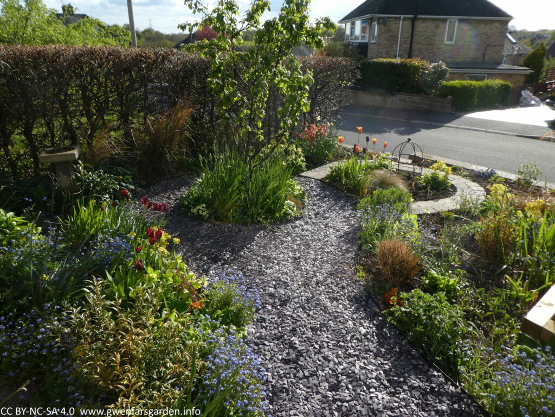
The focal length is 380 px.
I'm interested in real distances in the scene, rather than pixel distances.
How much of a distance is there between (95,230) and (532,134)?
511 inches

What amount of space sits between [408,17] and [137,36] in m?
33.0

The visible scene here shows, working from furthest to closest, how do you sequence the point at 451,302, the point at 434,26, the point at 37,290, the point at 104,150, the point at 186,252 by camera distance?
the point at 434,26
the point at 104,150
the point at 186,252
the point at 451,302
the point at 37,290

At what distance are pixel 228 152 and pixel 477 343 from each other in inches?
148

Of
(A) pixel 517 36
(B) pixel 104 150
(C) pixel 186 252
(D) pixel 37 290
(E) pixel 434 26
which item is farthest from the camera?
(A) pixel 517 36

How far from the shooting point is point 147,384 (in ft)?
7.62

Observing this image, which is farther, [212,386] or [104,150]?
[104,150]

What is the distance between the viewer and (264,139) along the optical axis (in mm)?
7281

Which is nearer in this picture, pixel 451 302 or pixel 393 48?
pixel 451 302

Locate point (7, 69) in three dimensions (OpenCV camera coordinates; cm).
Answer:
(-347, -179, 491)

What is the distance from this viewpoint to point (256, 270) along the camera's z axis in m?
3.96

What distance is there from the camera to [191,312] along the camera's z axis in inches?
120

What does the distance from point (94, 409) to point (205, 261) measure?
6.88ft

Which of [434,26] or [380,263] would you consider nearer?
[380,263]

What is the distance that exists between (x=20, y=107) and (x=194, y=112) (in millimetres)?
2681

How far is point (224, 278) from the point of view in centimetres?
352

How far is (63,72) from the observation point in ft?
17.4

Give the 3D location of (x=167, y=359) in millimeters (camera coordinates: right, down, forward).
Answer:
(-690, 941, 2387)

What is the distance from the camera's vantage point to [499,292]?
135 inches

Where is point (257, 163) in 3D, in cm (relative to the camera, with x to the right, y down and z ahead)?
(-29, -63, 537)

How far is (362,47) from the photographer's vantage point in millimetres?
26281

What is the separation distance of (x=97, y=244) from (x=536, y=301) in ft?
12.8

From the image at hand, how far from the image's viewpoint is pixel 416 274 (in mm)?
3887
